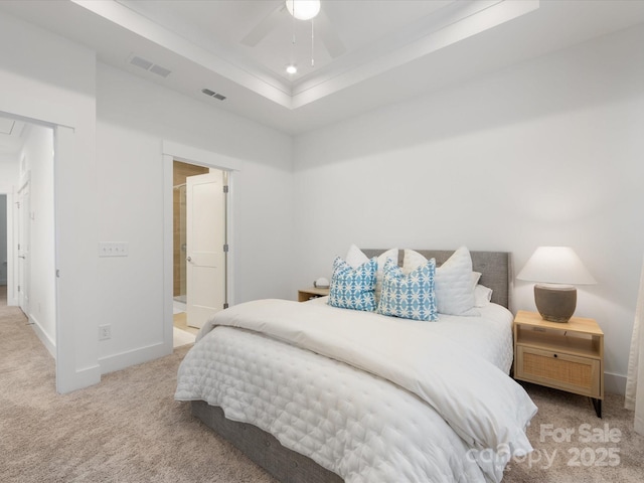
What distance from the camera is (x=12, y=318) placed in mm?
4305

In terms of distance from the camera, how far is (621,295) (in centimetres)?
223

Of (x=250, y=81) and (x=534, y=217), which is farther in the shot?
(x=250, y=81)

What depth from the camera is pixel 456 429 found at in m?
1.09

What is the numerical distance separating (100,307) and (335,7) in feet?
9.92

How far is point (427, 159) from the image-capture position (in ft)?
10.3

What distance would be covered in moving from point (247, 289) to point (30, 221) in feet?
10.0

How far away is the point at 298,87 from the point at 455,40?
1662 mm

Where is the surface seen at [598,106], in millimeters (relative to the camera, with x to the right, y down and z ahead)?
(2078, -1018, 2307)

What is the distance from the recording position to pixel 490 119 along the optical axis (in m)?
2.78

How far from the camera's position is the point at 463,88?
9.58 feet

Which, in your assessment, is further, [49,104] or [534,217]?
[534,217]

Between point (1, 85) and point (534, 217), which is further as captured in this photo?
point (534, 217)

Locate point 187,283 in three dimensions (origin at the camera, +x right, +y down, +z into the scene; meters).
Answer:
(-1.85, 0.58, 4.23)

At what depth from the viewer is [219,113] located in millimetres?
3455

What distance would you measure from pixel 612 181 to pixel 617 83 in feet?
2.36

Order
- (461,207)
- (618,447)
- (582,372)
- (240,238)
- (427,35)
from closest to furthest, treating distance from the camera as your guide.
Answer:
(618,447) < (582,372) < (427,35) < (461,207) < (240,238)

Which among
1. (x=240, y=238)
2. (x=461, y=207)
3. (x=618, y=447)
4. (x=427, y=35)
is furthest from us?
(x=240, y=238)

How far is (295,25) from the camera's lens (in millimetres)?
2418

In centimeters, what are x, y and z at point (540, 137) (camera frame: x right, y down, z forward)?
(181, -86, 253)

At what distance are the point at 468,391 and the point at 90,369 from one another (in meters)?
2.68

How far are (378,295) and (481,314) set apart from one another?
0.75 m

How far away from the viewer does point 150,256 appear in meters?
2.89
